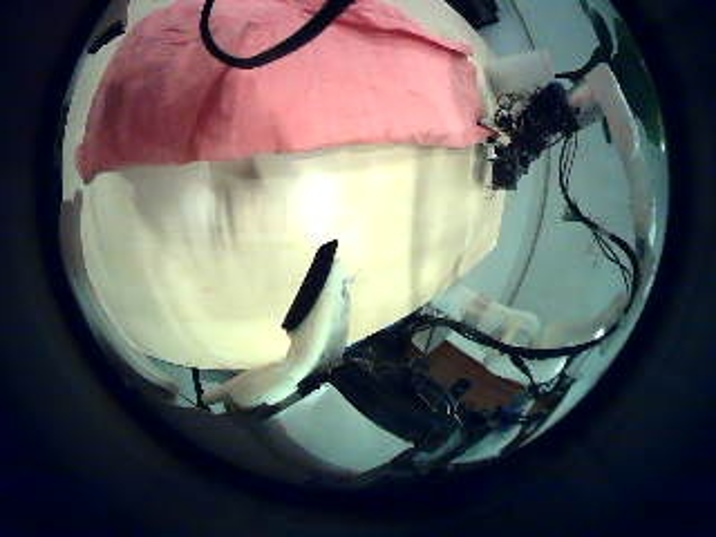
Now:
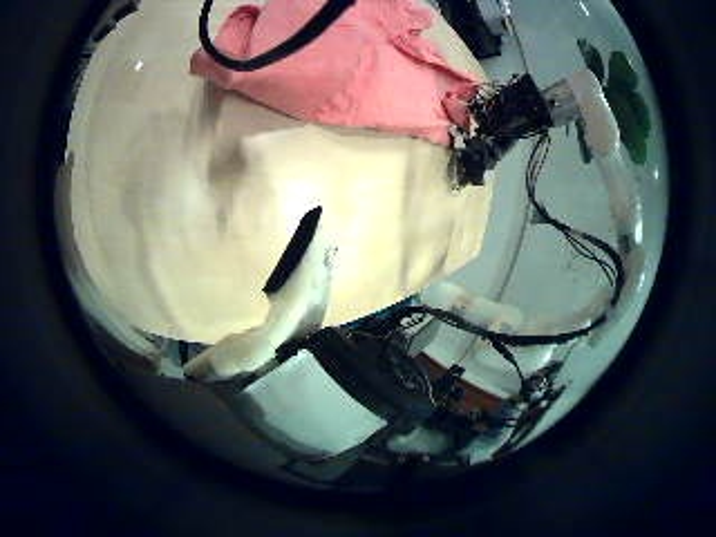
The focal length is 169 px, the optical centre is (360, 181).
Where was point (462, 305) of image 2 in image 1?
[476, 311]
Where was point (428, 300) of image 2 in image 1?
[441, 306]
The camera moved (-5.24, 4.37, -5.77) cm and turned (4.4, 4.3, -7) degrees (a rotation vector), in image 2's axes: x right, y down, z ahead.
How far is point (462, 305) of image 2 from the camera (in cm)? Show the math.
Match in image 1: (476, 311)
Lens distortion: too large to triangulate
Depth ≈ 34.0 cm
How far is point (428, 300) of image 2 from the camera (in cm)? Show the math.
Match in image 1: (441, 306)
Lens distortion: too large to triangulate
Depth ≈ 41.2 cm
